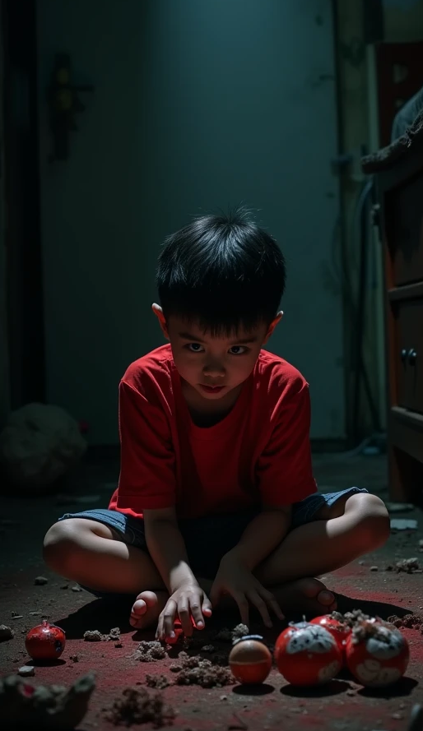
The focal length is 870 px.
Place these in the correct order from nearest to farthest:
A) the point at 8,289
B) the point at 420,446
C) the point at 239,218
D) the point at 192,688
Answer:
the point at 192,688, the point at 239,218, the point at 420,446, the point at 8,289

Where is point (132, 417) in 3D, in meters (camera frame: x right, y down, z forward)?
(-0.16, 0.10, 1.74)

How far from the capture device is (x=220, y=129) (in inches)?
168

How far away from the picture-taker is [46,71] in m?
4.22

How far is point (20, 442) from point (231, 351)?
1.98 meters

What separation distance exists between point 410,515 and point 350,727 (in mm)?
1665

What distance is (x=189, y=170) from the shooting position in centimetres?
427

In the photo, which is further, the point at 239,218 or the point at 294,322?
the point at 294,322

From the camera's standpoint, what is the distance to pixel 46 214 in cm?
426

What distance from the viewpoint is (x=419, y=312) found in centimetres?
249

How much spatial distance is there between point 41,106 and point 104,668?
3373 millimetres

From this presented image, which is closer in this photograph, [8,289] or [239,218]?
[239,218]

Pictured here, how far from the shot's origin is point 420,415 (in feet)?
8.22

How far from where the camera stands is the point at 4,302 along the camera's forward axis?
12.7 feet

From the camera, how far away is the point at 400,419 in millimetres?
2805

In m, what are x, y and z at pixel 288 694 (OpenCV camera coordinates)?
(0.11, 0.47, 1.25)

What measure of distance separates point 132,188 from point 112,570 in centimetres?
286

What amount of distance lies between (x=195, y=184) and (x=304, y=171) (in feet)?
1.75

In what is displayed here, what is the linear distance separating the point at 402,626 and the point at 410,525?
97 cm

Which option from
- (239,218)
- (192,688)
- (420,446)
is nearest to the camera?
(192,688)

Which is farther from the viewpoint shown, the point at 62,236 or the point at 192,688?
the point at 62,236

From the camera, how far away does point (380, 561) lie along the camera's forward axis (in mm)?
2180

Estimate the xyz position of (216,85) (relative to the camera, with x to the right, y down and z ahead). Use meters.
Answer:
(0.02, -1.36, 4.25)
